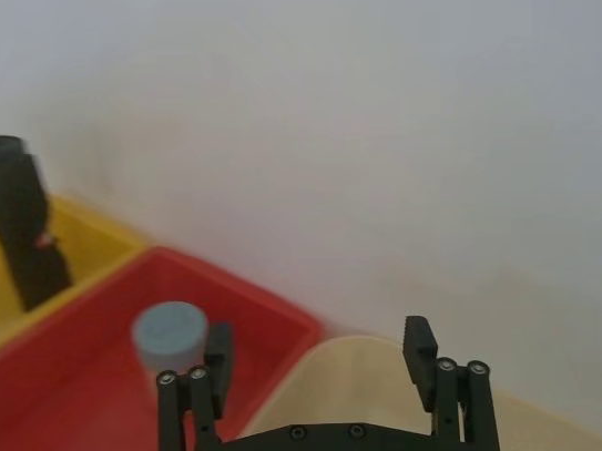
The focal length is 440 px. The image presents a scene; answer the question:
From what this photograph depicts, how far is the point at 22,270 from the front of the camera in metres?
0.373

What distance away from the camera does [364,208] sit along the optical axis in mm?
288

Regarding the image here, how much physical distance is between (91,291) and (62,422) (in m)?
0.098

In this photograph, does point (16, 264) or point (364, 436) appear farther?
point (16, 264)

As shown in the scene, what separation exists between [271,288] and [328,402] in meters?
0.102

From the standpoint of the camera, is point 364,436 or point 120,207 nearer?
point 364,436

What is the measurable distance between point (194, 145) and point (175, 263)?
108 mm

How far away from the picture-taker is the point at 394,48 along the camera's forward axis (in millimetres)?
234

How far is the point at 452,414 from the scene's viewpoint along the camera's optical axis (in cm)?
13.0

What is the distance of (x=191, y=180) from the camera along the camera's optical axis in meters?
0.360

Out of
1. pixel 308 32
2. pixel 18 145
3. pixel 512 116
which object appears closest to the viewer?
pixel 512 116

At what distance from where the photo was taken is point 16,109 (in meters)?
0.444

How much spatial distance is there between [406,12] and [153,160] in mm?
239

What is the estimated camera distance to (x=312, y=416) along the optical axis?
32.9cm

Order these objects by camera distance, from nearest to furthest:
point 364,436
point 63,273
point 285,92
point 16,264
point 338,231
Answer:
point 364,436
point 285,92
point 338,231
point 16,264
point 63,273

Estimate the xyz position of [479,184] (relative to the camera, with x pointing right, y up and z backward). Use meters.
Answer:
(0.099, 0.023, -0.243)

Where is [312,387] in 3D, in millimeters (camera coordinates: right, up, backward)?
(8, -117, -312)

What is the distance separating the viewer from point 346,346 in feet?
1.039

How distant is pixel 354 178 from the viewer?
0.282 metres

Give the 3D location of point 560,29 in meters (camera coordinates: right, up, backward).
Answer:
(0.115, 0.087, -0.195)

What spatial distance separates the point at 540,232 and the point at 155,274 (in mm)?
308

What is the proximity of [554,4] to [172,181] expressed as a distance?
0.291m

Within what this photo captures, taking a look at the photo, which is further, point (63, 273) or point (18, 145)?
point (63, 273)
